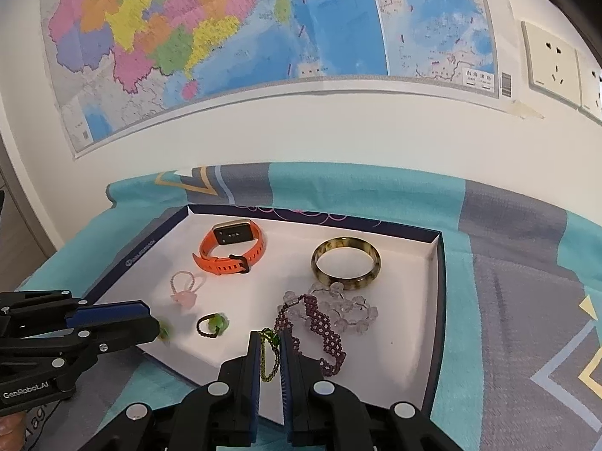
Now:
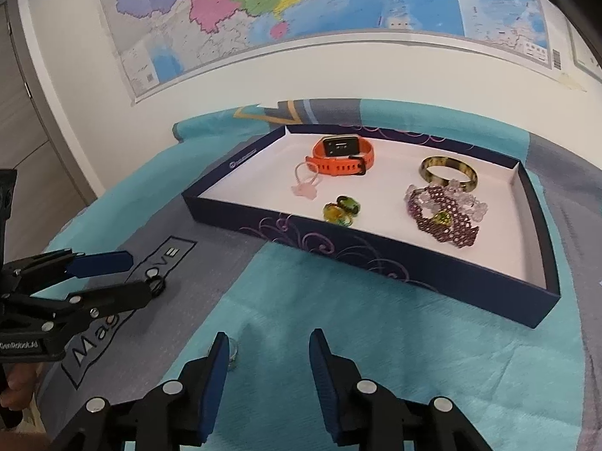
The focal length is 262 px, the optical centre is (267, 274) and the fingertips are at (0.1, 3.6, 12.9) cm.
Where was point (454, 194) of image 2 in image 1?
[337, 300]
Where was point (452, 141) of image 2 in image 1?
[355, 219]
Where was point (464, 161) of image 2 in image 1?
[369, 240]
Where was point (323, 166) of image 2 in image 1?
[205, 267]
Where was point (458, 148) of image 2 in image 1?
[362, 226]
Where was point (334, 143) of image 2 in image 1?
[225, 231]
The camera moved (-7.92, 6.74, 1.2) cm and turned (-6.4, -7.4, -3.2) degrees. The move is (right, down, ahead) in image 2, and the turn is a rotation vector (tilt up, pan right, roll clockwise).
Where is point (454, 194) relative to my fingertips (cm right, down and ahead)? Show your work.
Match in image 1: (337, 300)
Lens distortion: too large to triangulate
Depth by eye ≈ 15.9 cm
Right of the camera ≈ 14.5 cm
Down from the camera ≈ -6.2 cm
Offset = (right, down, depth) - fingertips = (14.5, -6.2, 15.9) - (0.1, 3.6, 12.9) = (14.4, -9.8, 3.0) cm
Is that point where the fingertips would close? no
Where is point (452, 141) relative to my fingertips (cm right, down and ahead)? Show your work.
Match in image 1: (355, 219)
Lens distortion: too large to triangulate
Depth by eye ≈ 19.4 cm
Right of the camera ≈ 19.0 cm
Down from the camera ≈ -13.7 cm
Offset = (right, down, depth) - fingertips = (19.0, -13.7, 19.4) - (0.1, 3.6, 12.9) = (18.9, -17.3, 6.5) cm
Is that point where the fingertips would close? no
